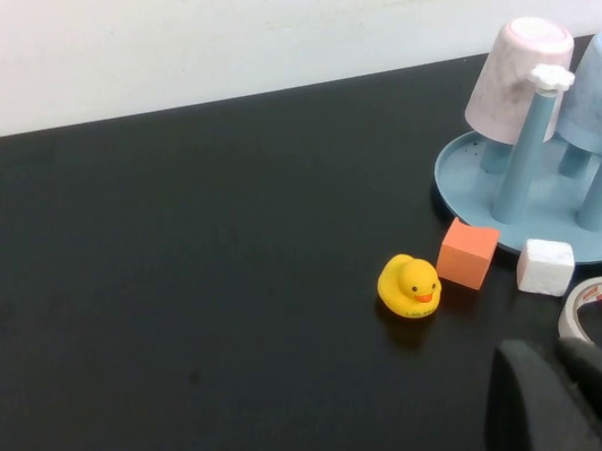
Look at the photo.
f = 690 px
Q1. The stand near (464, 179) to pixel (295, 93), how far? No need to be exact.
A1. It's about 22cm.

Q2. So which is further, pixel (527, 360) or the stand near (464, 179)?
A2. I think the stand near (464, 179).

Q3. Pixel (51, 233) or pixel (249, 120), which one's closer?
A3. Pixel (51, 233) is the nearer one.

